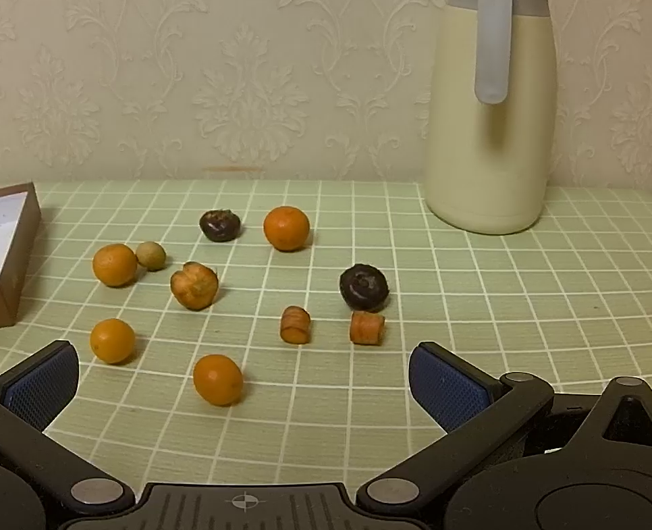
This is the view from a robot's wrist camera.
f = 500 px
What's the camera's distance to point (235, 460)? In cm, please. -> 28.7 centimetres.
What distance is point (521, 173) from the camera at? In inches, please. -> 18.1 inches.
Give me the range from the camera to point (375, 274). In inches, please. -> 16.0 inches.
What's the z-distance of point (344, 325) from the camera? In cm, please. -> 39.5 centimetres.
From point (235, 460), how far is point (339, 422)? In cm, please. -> 7.0 centimetres.
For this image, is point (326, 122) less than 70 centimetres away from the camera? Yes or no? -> Yes.
